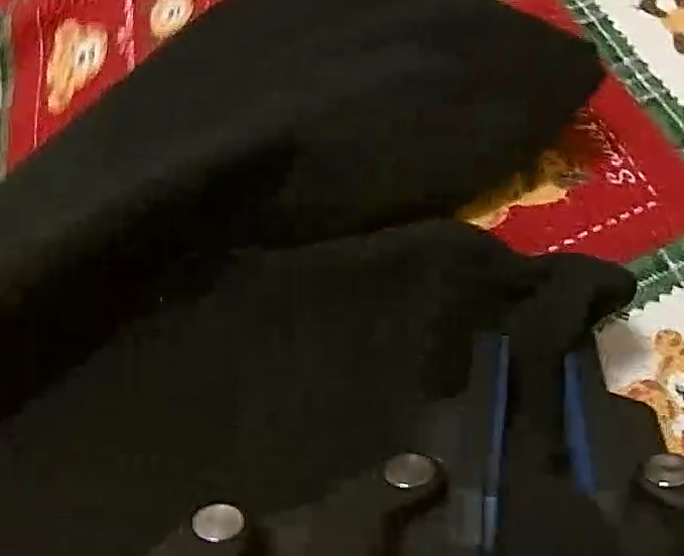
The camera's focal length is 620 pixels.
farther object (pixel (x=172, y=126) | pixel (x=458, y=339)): Pixel (x=172, y=126).
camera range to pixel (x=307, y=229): 149 millimetres.
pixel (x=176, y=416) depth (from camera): 139 millimetres.
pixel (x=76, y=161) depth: 163 millimetres.
